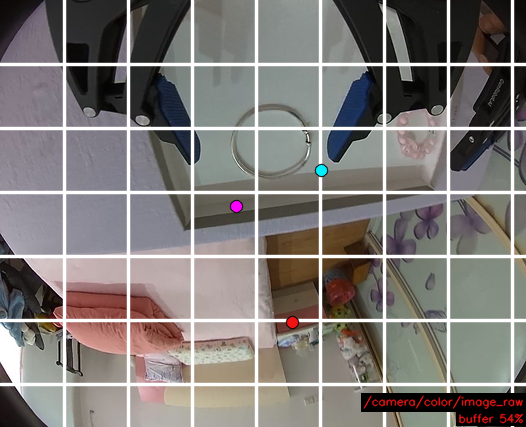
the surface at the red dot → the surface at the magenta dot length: 163 cm
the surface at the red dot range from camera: 151 cm
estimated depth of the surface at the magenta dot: 20 cm
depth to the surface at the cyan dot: 20 cm
